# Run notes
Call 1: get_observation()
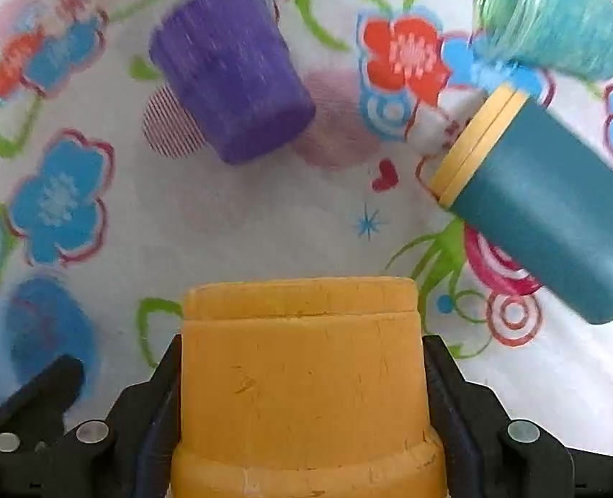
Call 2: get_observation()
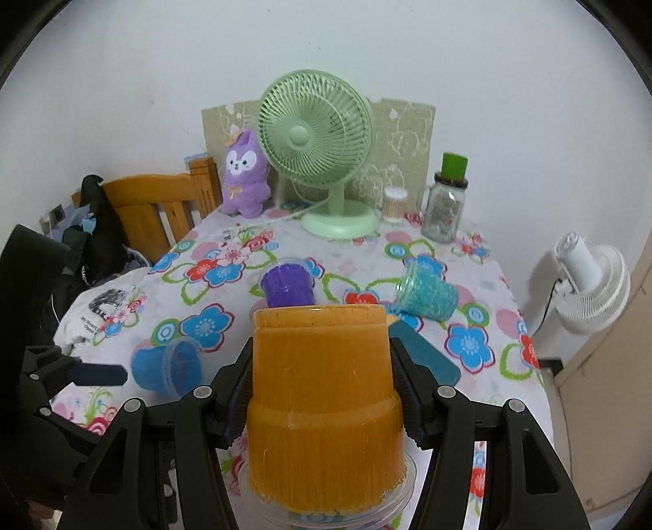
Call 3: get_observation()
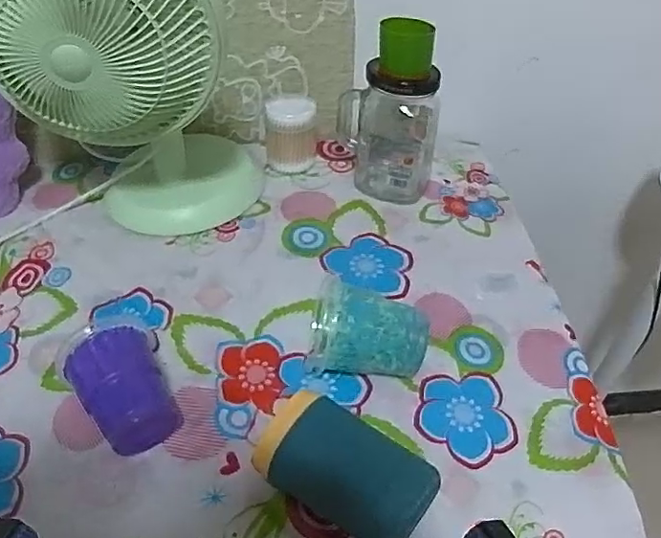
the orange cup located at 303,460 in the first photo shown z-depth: 73 millimeters
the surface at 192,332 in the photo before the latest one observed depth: 321 millimeters
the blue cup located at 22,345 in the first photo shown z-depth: 217 millimeters
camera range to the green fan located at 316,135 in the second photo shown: 339 millimeters
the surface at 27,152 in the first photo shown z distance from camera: 255 millimeters
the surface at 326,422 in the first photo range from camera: 75 millimeters
